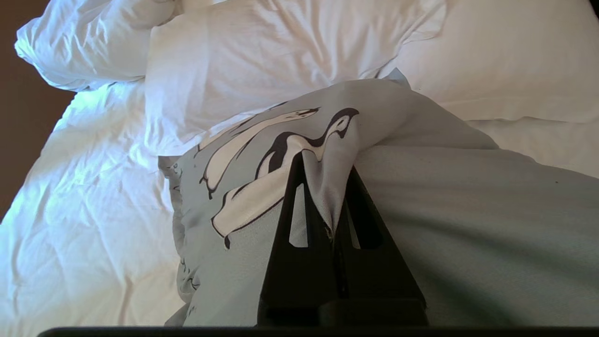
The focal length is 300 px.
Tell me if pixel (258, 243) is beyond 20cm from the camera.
no
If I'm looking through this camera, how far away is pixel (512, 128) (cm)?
58.3cm
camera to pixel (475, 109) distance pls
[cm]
57.6cm
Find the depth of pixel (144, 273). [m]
0.633m
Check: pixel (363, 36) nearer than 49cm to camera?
no
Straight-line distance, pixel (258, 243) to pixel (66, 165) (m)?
1.022m
